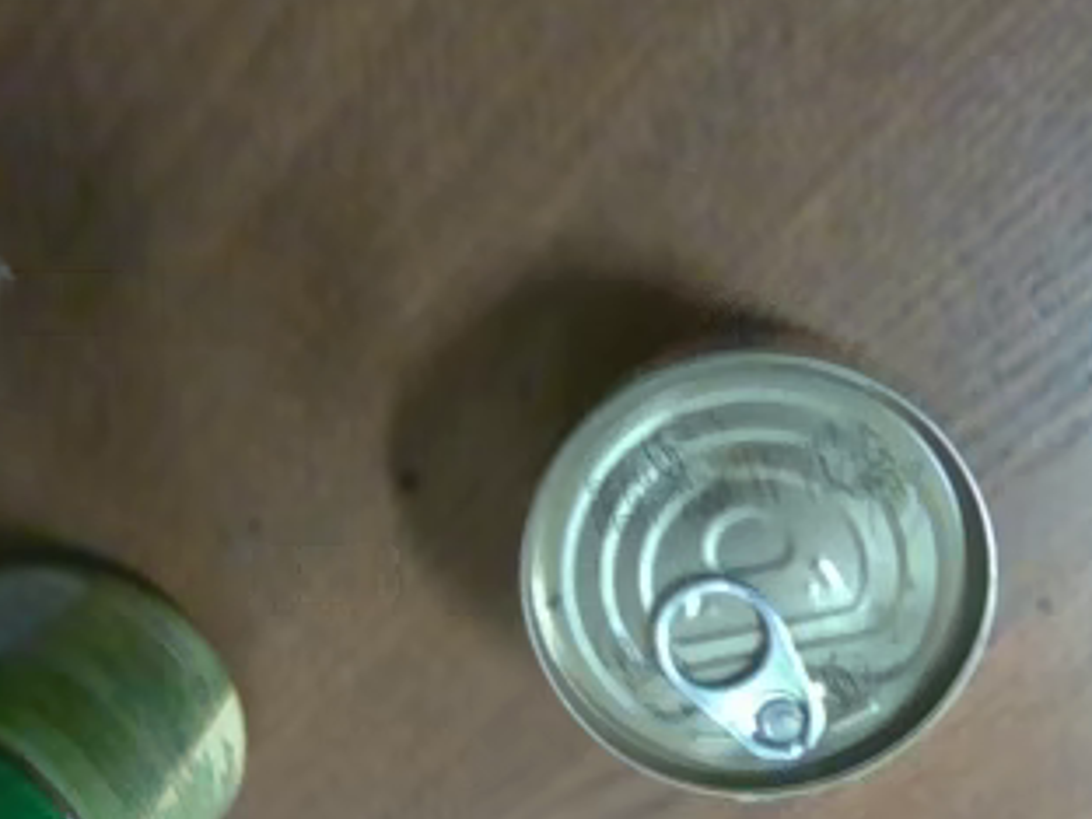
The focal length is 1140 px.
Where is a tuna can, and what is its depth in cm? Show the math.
Position in the image: (761, 558)
Edges: (595, 735), (920, 411)
Apparent size = √((920 − 595)² + (735 − 411)²) = 459 px
Real size ≈ 7.5 cm
Depth = focal length × real size / apparent size = 1140 × 7.5 / 459 = 18.6 cm
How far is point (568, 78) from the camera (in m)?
0.186
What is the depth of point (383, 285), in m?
0.199
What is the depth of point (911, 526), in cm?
18.1
